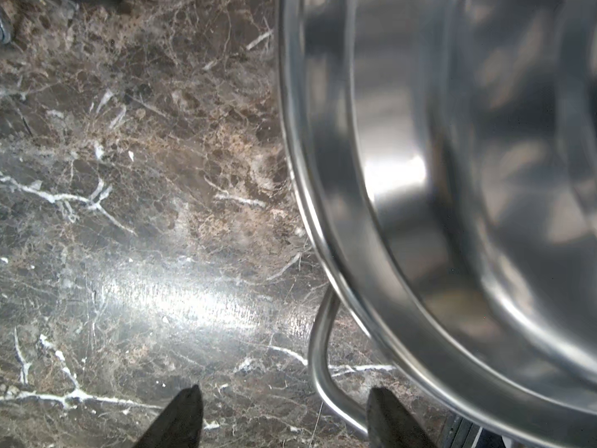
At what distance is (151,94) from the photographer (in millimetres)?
244

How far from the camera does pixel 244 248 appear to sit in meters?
0.273

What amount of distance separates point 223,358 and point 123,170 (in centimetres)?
20.5

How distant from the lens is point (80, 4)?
23.0 cm

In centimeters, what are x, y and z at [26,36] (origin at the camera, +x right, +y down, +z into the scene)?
(-23.4, -15.0, 23.5)

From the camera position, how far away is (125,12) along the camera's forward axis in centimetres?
23.1

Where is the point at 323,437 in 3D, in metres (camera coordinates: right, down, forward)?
(0.028, 0.230, 0.318)

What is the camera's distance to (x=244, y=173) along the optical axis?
258 mm

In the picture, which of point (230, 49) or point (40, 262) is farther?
point (40, 262)

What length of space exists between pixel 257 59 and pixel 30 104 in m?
0.210

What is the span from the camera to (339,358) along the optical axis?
29.6 cm

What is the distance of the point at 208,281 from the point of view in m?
0.280

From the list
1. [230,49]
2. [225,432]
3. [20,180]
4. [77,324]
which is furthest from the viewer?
[225,432]

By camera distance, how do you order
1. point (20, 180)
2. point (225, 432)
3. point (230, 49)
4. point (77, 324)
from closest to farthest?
point (230, 49) → point (20, 180) → point (77, 324) → point (225, 432)

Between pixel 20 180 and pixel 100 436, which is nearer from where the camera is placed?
pixel 20 180

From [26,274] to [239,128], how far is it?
0.271 meters

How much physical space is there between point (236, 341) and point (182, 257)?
101mm

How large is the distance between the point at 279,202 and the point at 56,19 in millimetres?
236

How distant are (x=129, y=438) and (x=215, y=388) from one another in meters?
0.136

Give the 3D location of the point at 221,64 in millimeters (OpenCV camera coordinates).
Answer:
(-65, -124, 240)

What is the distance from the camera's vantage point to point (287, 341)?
29.3 cm

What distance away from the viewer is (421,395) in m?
0.304
